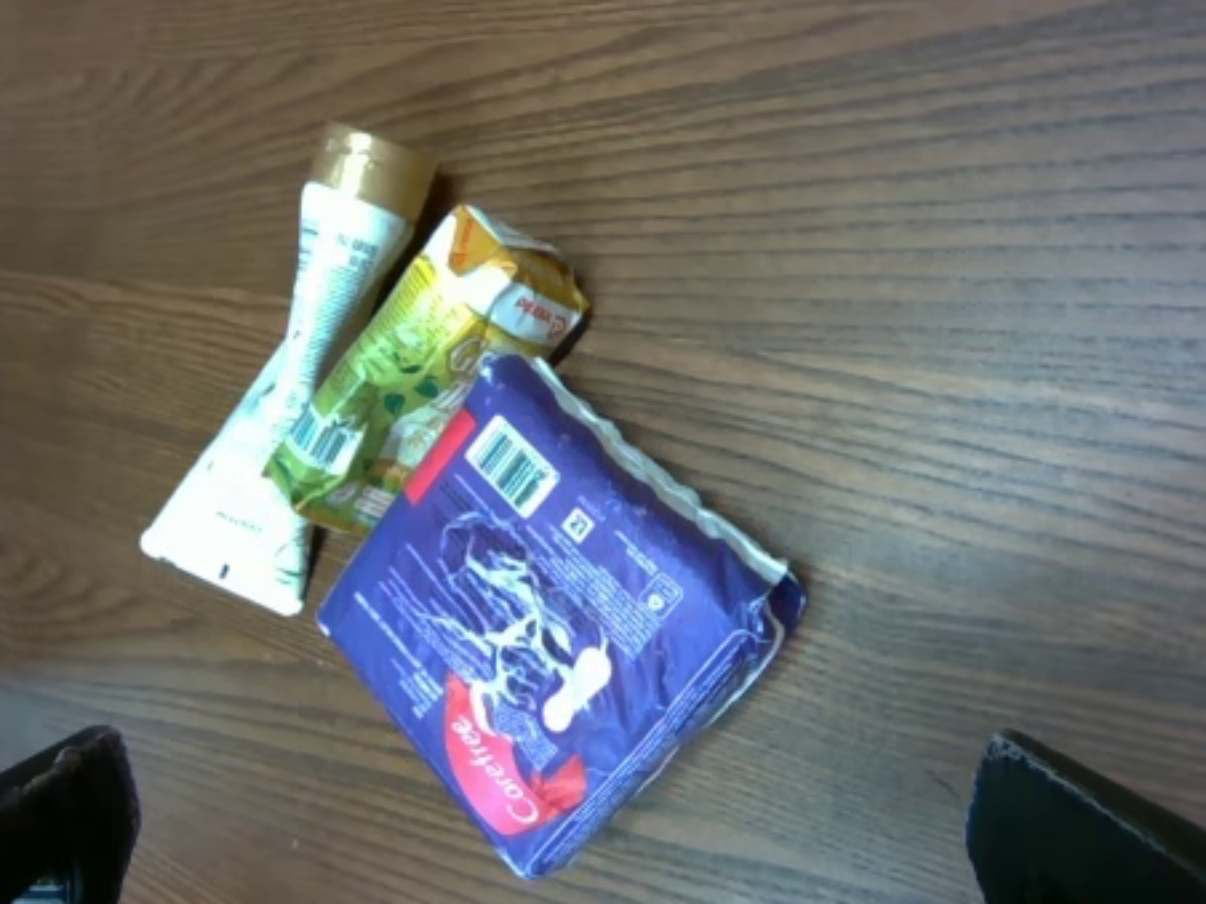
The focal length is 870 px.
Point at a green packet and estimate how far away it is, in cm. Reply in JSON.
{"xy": [486, 300], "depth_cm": 29.9}
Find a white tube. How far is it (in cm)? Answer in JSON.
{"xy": [230, 534], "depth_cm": 36.6}
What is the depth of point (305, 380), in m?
0.343
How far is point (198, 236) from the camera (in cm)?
45.1
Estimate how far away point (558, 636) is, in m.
0.271
